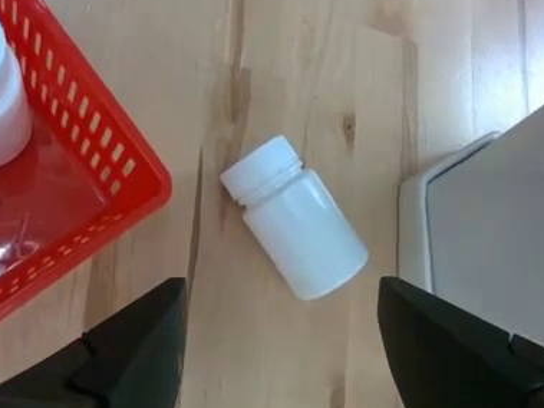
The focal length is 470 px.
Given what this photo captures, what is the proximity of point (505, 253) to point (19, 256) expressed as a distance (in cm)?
20.2

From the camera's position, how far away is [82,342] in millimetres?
70

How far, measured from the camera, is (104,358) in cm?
6.6

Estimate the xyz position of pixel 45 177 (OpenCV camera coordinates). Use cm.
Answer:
(-9.9, -1.2, 19.9)

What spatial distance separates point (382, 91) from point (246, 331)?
0.16m

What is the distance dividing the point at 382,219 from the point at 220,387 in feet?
0.41

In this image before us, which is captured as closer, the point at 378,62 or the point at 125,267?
the point at 125,267

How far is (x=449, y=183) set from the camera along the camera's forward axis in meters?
0.24

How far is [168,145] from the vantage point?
225 millimetres

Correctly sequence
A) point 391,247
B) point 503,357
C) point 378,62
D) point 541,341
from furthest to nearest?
point 378,62, point 391,247, point 541,341, point 503,357

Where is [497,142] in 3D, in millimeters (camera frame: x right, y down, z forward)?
(114, -31, 242)

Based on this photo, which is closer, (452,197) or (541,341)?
(541,341)

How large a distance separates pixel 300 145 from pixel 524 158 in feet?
0.35

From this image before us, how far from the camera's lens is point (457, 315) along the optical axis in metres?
0.09

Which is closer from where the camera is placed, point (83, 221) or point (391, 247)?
point (83, 221)

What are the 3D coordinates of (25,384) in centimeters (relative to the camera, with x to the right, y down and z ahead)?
(-3.2, 2.3, 5.8)

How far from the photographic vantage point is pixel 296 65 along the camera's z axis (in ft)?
0.86

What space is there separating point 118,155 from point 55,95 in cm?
4.0

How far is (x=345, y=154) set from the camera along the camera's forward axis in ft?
0.87

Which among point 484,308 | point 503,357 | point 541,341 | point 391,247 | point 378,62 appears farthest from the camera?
point 378,62

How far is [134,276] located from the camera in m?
0.21

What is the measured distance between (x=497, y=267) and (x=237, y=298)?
4.56 inches

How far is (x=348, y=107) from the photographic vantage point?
0.890ft
